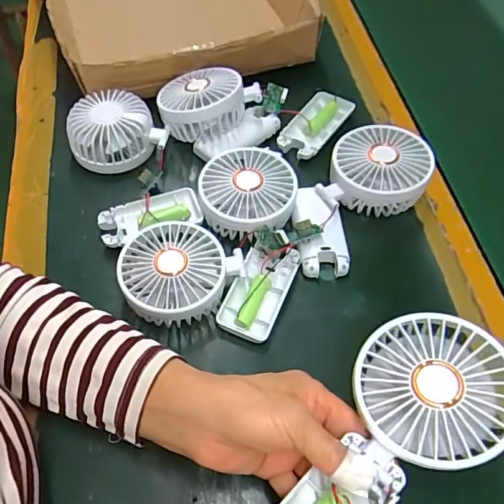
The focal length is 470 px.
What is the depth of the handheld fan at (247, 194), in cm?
42.4
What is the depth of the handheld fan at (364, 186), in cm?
42.4
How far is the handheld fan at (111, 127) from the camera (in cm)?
47.8
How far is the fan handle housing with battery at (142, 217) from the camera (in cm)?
44.0
